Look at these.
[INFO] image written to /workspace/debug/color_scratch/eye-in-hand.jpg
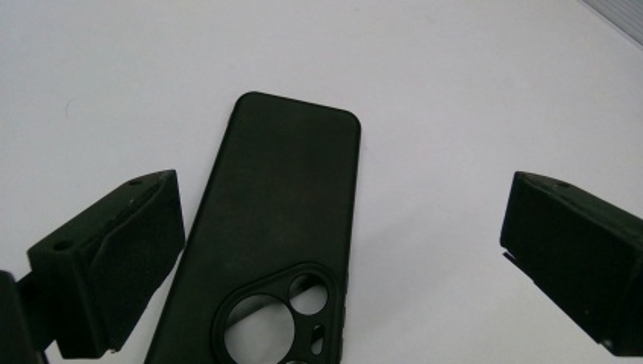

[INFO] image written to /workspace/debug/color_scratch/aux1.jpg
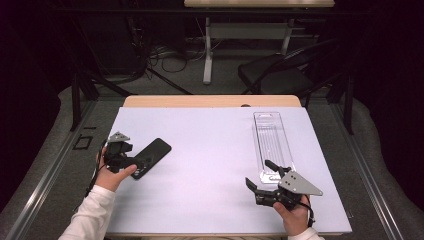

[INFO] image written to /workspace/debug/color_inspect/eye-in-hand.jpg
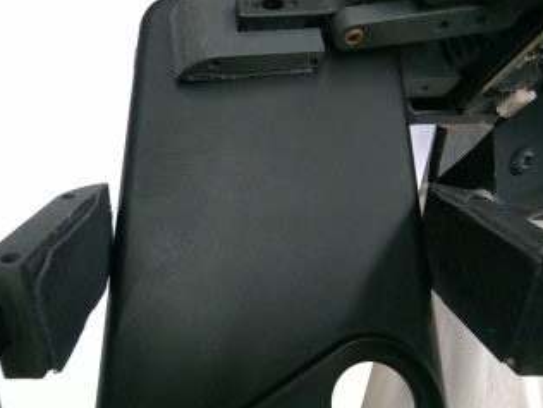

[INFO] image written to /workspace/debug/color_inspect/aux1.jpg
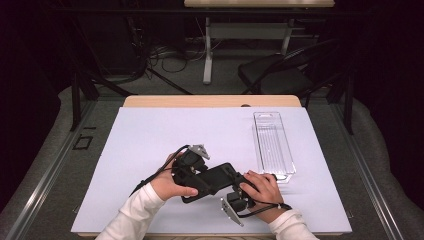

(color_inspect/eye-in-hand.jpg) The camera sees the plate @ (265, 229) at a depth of 0.084 m.
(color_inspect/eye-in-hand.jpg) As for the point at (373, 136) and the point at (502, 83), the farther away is the point at (502, 83).
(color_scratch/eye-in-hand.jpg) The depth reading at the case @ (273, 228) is 0.162 m.
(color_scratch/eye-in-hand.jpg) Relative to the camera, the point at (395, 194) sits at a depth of 0.194 m.
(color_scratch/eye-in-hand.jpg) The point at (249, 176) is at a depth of 0.173 m.
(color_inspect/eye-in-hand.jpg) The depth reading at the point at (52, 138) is 0.190 m.
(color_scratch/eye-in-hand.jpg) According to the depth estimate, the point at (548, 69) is 0.277 m from the camera.
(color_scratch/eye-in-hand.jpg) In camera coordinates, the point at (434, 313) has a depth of 0.165 m.
